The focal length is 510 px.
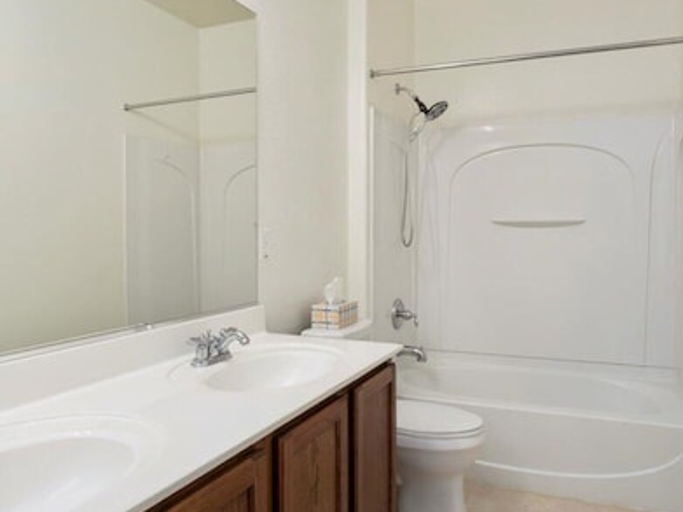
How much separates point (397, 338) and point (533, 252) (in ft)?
3.28

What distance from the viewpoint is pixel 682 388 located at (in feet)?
8.43

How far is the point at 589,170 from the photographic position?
294 centimetres

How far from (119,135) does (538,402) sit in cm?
257

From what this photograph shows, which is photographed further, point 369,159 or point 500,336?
point 500,336

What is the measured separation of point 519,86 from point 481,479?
7.47 feet

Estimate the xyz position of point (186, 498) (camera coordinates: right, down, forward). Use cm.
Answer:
(-24, 38, 81)

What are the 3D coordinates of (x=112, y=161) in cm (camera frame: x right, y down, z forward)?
(-59, -25, 134)

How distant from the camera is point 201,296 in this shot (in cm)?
169

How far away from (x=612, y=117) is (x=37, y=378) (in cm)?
303

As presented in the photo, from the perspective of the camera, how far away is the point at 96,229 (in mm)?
1298

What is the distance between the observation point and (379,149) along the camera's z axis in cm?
274

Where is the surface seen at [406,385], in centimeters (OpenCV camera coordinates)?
(38, 74, 292)

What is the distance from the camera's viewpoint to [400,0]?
122 inches

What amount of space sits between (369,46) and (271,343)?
5.49 ft

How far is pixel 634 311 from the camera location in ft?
9.37

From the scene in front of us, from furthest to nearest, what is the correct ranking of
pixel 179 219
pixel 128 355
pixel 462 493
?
pixel 462 493 → pixel 179 219 → pixel 128 355

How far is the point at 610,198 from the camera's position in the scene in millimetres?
2900

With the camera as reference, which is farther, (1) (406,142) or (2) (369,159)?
(1) (406,142)

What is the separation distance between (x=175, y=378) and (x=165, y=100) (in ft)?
2.64

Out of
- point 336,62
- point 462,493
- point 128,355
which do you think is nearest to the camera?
point 128,355

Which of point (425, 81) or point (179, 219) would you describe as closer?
point (179, 219)

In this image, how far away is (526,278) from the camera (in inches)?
123
